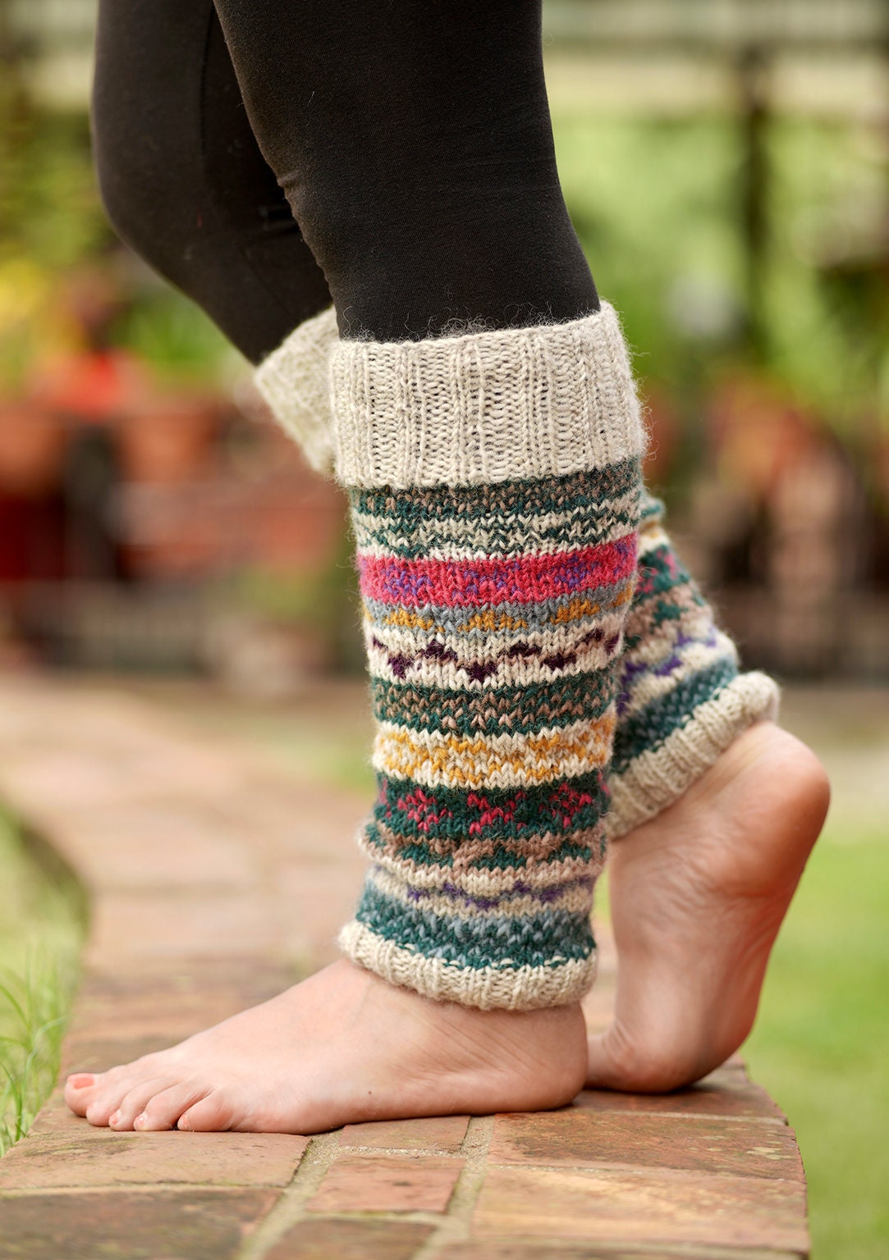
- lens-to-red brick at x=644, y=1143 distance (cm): 113.2
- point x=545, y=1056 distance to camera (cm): 118.8
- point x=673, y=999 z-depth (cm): 124.1
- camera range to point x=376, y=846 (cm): 118.5
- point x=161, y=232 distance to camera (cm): 134.3
